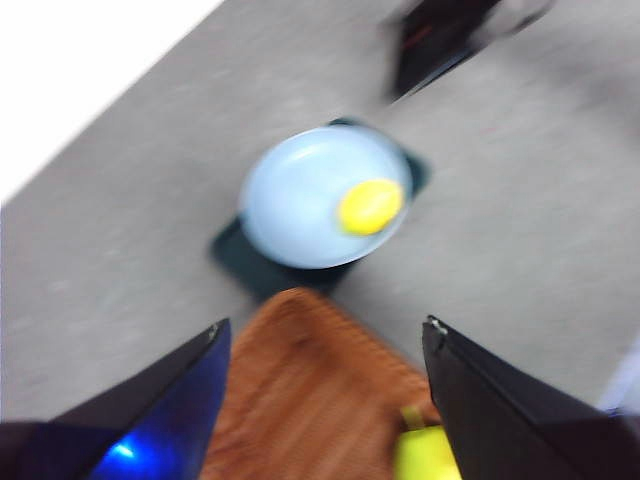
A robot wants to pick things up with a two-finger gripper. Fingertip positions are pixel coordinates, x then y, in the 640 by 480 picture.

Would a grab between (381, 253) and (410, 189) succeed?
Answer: No

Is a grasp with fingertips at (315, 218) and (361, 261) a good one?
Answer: No

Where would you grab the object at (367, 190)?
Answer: [[334, 221], [407, 201]]

